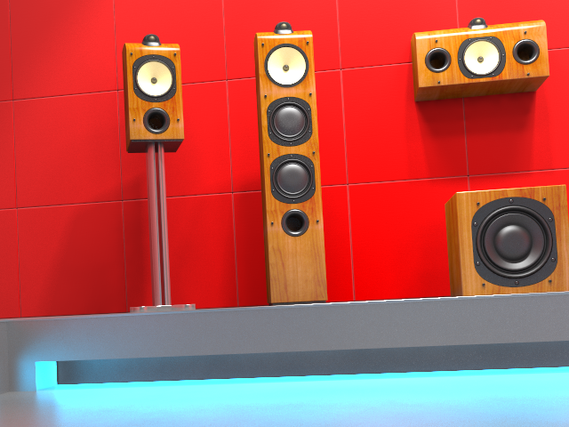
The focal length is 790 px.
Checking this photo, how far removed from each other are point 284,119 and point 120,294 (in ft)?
3.78

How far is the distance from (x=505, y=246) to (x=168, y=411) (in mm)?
1337

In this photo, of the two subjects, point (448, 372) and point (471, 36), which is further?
point (471, 36)

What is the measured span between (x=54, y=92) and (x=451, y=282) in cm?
194

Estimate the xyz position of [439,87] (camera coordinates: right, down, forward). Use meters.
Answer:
(0.61, -0.50, 3.22)

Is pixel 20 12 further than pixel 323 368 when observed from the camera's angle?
Yes

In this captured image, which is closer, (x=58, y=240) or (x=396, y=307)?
(x=396, y=307)

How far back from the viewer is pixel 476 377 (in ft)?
8.10

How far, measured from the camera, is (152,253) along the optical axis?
2.95 m

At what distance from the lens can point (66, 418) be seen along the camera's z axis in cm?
192

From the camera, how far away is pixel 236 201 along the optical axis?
3448 mm

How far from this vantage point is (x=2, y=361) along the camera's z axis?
103 inches

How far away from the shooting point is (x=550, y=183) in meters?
3.34

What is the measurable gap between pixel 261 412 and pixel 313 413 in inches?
5.3

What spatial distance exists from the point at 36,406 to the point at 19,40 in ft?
6.62

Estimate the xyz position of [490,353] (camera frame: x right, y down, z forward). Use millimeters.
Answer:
(699, 478, 2715)

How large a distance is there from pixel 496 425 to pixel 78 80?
2.62 meters

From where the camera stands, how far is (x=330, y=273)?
338 centimetres

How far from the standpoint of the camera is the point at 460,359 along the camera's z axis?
2.72 m

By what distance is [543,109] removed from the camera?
337 cm

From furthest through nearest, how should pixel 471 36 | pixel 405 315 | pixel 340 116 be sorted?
pixel 340 116
pixel 471 36
pixel 405 315

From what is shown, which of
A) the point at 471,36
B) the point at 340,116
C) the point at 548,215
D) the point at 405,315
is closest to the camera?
the point at 405,315

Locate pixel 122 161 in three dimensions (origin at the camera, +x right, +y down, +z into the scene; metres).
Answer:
(-0.73, -0.23, 3.51)
